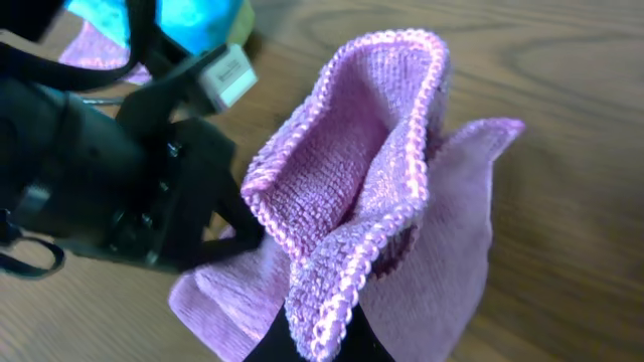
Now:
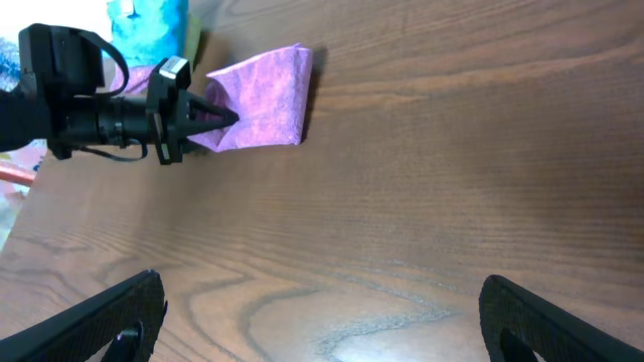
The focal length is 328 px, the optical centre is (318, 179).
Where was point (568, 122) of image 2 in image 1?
out of view
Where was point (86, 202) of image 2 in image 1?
out of view
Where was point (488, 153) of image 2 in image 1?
out of view
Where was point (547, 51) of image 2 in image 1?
out of view
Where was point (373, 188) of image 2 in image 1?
out of view
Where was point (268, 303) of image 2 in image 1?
out of view
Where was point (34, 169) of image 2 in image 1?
out of view
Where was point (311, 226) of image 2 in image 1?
out of view
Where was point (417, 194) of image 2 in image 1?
out of view
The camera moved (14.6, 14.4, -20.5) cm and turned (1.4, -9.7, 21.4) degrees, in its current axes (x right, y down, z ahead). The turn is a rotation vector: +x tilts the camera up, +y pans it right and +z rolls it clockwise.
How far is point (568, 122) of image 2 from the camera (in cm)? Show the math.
Match in image 1: out of view, so can't triangulate
Depth by eye: about 22.9 cm
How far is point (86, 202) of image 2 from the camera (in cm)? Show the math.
Match in image 1: out of view, so can't triangulate
Depth by eye: about 60.0 cm
